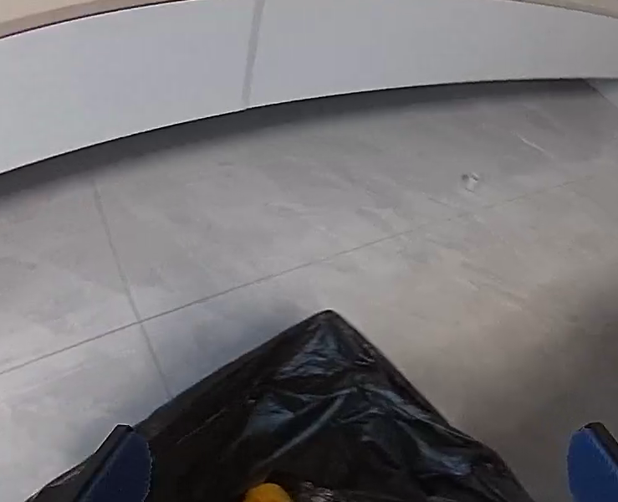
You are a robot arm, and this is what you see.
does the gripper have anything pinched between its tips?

it doesn't look like it's gripping anything, though there's black plastic in front of it.

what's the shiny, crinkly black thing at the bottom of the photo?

a black plastic bag

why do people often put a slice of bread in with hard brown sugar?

to soften it with moisture

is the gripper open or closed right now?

it's open, with its two blue tips far apart.

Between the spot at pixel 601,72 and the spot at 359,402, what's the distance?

about 42.8 inches

